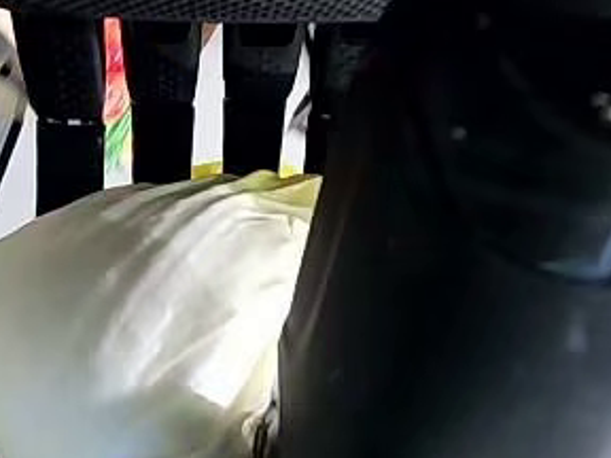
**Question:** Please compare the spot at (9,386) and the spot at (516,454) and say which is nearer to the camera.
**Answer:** The spot at (516,454), it seems.

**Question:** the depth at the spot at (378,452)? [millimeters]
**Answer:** The camera is 64 millimetres from the spot at (378,452).

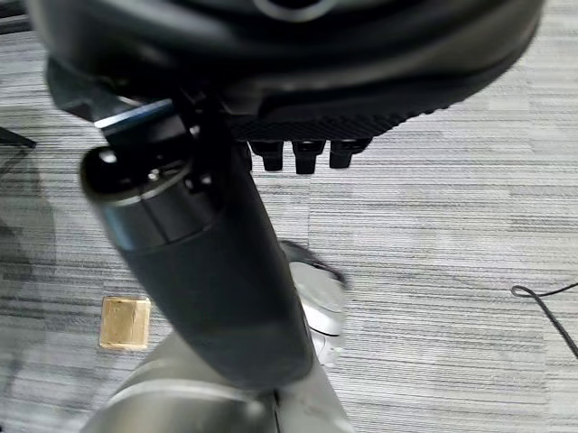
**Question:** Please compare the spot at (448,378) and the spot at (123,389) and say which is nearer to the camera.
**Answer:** The spot at (123,389), it seems.

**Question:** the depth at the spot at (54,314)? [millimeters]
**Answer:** The camera is 673 millimetres from the spot at (54,314).

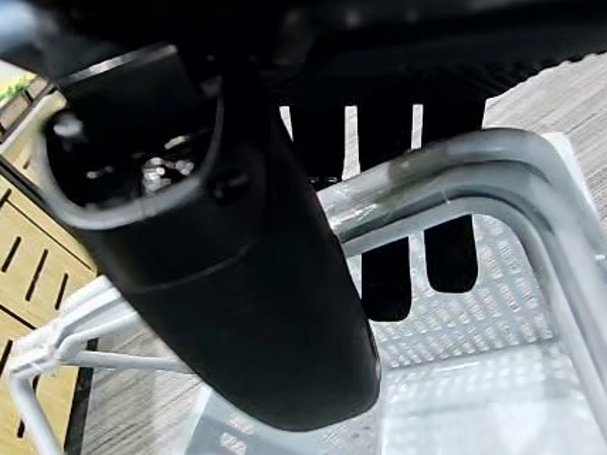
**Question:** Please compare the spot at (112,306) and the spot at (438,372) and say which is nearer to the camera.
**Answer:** The spot at (112,306), it seems.

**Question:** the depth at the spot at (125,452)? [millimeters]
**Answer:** The camera is 1105 millimetres from the spot at (125,452).

